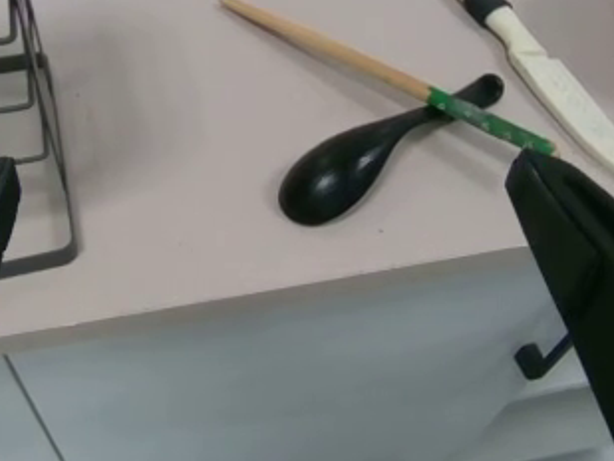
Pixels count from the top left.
Length of the straight line joining the surface at (128, 114) and the surface at (283, 428)?
a) 2233mm b) 266mm c) 1099mm d) 541mm
Answer:
b) 266mm
Length of the straight line joining the surface at (187, 82) and the surface at (130, 231)?
a) 120mm b) 83mm
Answer:
a) 120mm
Length of the straight line joining the surface at (307, 187) and the surface at (444, 428)?
a) 384mm b) 772mm c) 545mm
Answer:
a) 384mm
What's the extra depth of the surface at (444, 428) beyond the surface at (187, 82)?
a) 462mm b) 234mm
Answer:
b) 234mm
